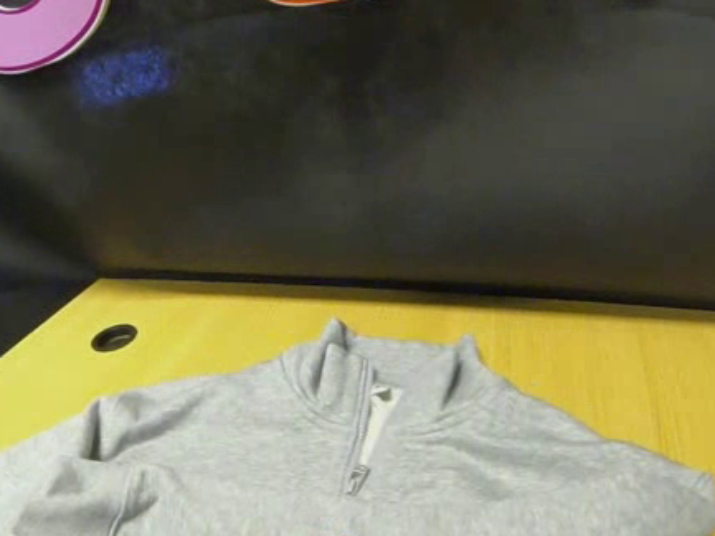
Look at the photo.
Where along the depth axis is the light grey zip-neck sweatshirt near column 271, row 518, counting from the camera in centimeters?
28 cm
Distance between the point at column 382, row 108 and the light grey zip-neck sweatshirt near column 271, row 518 please
[centimeters]
37 cm
What's the distance to the point at column 532, row 454 from the camera position in centimeters?
32 cm
The point at column 562, row 493 from the point at column 502, row 47, distance in centimeters?
36 cm
Would you say the point at column 144, row 263 or the point at column 572, row 37 is farther from the camera?
the point at column 144, row 263
How long would a straight line from the point at column 532, row 454 to the point at column 572, row 37 be in centimeters?
35 cm
What's the range from the camera to the point at column 562, row 493 in centimeters?
28 cm
For this image, determine the depth of the point at column 502, row 47. [centimeters]
39 cm
